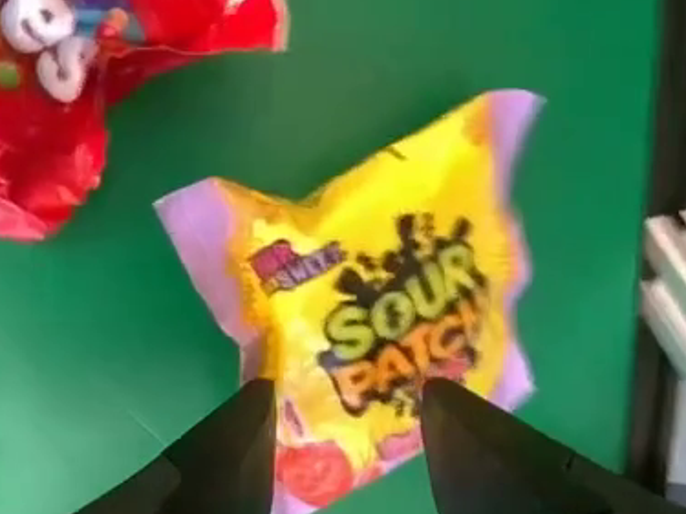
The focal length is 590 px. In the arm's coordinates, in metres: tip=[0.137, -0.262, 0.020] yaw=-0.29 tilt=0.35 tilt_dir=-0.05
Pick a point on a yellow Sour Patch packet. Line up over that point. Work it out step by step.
Yellow Sour Patch packet: at (390, 319)
Going straight down, the gripper lands at: (347, 398)
Offset right in the picture ≈ 0.007 m
Offset up in the picture ≈ 0.015 m
Picture right, in the arm's axes = (cos(yaw), sin(yaw)) = (cos(-0.29), sin(-0.29)) = (0.958, -0.286)
Picture up, in the arm's axes = (-sin(yaw), cos(yaw)) = (0.286, 0.958)
Move = offset right * picture right + offset up * picture up = 0.007 * (0.958, -0.286) + 0.015 * (0.286, 0.958) = (0.011, 0.012) m
New position = tip + move = (0.137, -0.262) + (0.011, 0.012) = (0.148, -0.250) m
Distance to move = sqrt(0.011^2 + 0.012^2) = 0.016 m
Lined up before moving (within 0.02 m)? 0.016 < 0.02, so yes
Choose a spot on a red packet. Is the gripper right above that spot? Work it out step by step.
Red packet: at (26, 81)
Going straight down, the gripper lands at: (347, 398)
Offset right in the picture ≈ -0.051 m
Offset up in the picture ≈ 0.057 m
Picture right, in the arm's axes = (cos(yaw), sin(yaw)) = (cos(-0.29), sin(-0.29)) = (0.958, -0.286)
Picture up, in the arm's axes = (-sin(yaw), cos(yaw)) = (0.286, 0.958)
Move = offset right * picture right + offset up * picture up = -0.051 * (0.958, -0.286) + 0.057 * (0.286, 0.958) = (-0.033, 0.069) m
New position = tip + move = (0.137, -0.262) + (-0.033, 0.069) = (0.104, -0.193) m
Distance to move = sqrt((-0.033)^2 + 0.069^2) = 0.076 m
Lined up (within 0.02 m)? 0.076 >= 0.02, so no
